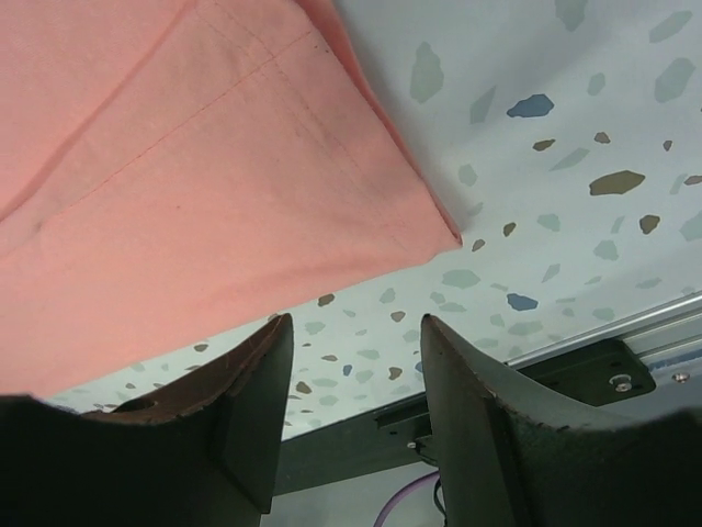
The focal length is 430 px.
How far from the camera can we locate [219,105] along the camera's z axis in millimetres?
159

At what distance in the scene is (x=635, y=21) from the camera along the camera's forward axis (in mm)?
134

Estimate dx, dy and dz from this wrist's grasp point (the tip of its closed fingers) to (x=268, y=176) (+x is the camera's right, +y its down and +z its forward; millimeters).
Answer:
(-37, -58, 33)

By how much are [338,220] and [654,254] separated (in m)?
0.158

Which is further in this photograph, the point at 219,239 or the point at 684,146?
the point at 219,239

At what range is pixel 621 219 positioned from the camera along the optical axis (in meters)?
0.196

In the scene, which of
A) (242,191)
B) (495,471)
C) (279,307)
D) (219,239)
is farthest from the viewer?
(279,307)

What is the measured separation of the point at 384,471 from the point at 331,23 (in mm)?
451

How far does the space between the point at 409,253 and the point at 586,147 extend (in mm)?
84

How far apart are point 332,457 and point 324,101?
0.382m

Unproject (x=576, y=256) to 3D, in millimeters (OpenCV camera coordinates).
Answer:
(109, -7, 215)

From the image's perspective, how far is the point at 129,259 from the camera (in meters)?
0.226

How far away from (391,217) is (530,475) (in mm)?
139

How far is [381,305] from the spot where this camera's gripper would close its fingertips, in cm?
10.4

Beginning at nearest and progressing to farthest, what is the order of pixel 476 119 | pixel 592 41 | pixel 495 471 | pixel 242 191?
pixel 495 471, pixel 592 41, pixel 476 119, pixel 242 191

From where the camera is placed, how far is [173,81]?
0.500 feet

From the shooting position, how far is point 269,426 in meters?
0.109

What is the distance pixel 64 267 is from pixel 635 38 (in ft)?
0.908

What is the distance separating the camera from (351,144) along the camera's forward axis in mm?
169

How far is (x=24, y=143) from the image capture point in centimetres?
17.4

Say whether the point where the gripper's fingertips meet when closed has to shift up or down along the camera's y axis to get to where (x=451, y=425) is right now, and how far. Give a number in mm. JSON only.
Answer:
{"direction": "down", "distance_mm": 18}

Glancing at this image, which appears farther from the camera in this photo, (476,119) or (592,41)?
(476,119)

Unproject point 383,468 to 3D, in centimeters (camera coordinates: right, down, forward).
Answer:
(2.5, 21.1, 46.0)

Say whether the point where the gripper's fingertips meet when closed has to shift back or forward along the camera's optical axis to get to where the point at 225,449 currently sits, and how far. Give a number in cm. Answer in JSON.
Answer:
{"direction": "back", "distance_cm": 7.6}

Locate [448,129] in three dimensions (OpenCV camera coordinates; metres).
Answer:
(0.034, -0.054, 0.164)

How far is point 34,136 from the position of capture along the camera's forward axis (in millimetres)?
171

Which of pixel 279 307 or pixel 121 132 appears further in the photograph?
pixel 279 307
